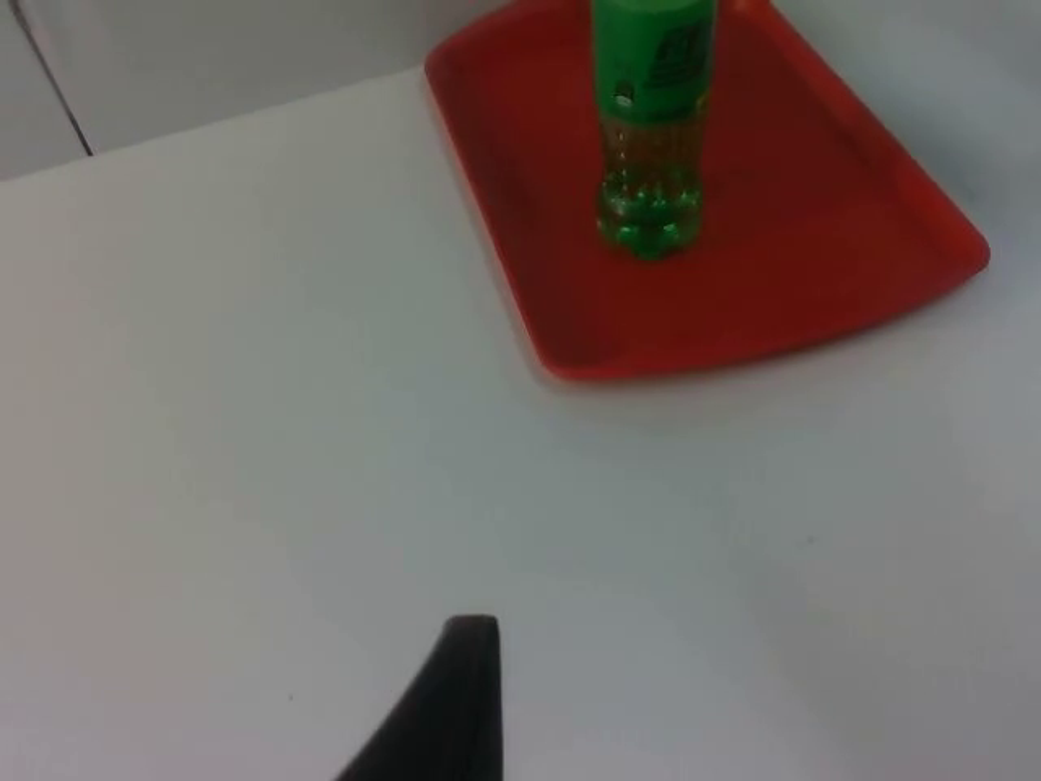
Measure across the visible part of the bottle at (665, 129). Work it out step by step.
Real size ≈ 5.4 cm
Edge pixels: (601, 129), (703, 129)
Size in pixels = 703 - 601 = 102 px
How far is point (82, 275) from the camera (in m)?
0.624
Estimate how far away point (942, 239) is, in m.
0.570
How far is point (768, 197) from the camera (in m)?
0.610
